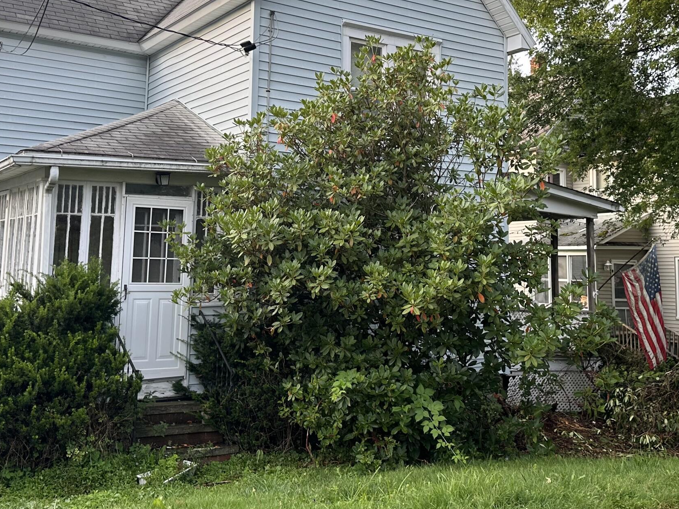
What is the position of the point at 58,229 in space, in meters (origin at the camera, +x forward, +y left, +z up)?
(9.66, 3.41, 0.31)

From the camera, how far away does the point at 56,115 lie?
13.2 metres

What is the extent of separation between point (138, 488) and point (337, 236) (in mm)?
2997

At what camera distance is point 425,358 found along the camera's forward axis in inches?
348

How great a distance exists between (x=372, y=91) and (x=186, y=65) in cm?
472

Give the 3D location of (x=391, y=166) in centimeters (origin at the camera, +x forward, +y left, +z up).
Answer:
(883, -58, 99)

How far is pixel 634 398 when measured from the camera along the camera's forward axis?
9.99m

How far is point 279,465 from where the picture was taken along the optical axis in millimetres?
8492

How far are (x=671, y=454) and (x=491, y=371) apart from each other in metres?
2.28

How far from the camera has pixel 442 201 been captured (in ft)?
27.3

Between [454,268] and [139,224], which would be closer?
[454,268]

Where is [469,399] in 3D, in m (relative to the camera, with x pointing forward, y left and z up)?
(8.84, -1.41, -1.56)

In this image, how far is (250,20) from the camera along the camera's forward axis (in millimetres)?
10960

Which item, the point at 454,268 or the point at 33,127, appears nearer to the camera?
the point at 454,268

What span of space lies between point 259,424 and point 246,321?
1187 mm

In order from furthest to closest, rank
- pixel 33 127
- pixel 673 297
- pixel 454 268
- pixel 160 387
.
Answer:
pixel 673 297
pixel 33 127
pixel 160 387
pixel 454 268

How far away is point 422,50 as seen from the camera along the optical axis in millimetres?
9188

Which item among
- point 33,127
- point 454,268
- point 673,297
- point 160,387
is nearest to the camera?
point 454,268

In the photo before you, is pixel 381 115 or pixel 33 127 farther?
pixel 33 127

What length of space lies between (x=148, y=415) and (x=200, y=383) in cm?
85

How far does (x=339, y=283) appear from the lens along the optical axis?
321 inches

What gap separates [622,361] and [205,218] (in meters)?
6.10

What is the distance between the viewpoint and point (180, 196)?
33.3 feet
